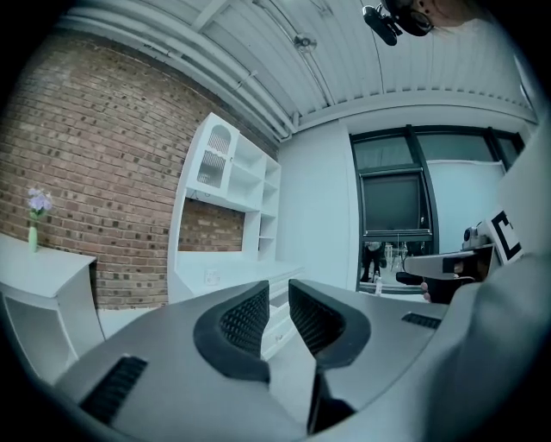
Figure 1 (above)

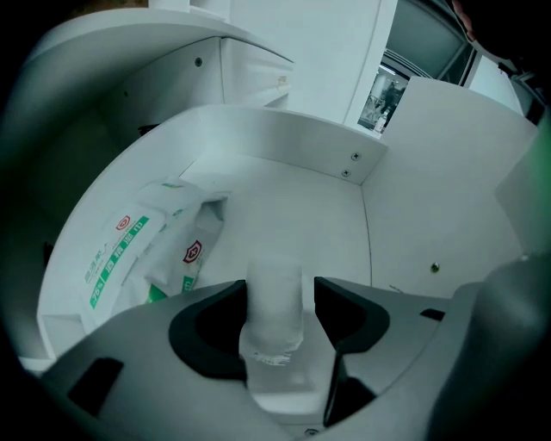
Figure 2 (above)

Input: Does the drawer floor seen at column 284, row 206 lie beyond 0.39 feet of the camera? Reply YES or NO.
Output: YES
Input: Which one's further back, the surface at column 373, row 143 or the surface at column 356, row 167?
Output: The surface at column 356, row 167
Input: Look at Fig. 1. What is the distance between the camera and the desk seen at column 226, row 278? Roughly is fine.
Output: 2 feet
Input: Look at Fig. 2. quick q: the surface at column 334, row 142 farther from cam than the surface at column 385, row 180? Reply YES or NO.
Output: YES
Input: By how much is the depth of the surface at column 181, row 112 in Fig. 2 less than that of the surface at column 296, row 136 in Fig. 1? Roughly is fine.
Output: 6 feet
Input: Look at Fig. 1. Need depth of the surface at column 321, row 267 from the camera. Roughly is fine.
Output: 4 feet
